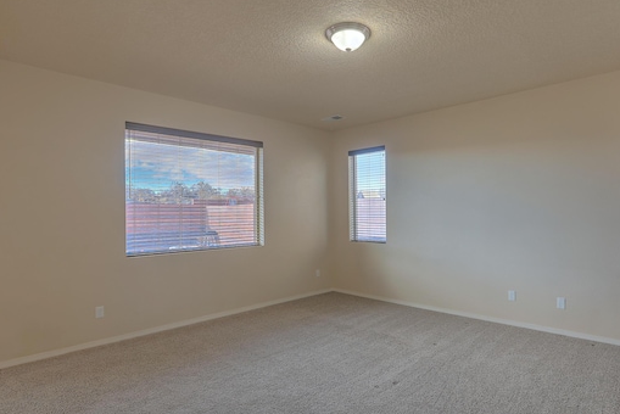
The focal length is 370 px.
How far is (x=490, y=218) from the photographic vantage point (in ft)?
14.0

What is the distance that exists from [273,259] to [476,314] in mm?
2809

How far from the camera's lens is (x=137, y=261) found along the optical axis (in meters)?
4.15

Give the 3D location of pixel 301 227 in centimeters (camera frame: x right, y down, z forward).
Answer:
(-12, 31, 572)

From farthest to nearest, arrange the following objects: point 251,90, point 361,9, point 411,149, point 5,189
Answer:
point 411,149 > point 251,90 > point 5,189 > point 361,9

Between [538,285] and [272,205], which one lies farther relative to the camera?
[272,205]

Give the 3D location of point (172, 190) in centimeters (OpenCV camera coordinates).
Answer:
(-161, -19, 449)

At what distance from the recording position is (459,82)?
3771 mm

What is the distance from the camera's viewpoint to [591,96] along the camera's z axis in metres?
3.53

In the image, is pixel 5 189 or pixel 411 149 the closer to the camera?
pixel 5 189

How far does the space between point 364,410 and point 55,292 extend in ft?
10.1

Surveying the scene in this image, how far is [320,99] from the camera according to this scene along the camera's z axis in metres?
4.44

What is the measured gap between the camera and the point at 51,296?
3652 mm

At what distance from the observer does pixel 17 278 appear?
11.5 feet

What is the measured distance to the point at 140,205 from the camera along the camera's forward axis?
4262 mm

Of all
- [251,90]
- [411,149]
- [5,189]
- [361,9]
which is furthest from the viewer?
[411,149]

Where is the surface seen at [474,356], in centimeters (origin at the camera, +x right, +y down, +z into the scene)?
(150, 136, 321)

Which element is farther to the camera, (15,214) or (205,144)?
(205,144)

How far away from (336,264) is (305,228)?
900 millimetres

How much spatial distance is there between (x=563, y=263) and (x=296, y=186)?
3605 millimetres

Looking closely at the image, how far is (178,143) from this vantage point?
4559 mm

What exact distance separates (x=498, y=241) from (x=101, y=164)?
4442 mm

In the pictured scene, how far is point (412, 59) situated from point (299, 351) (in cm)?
288
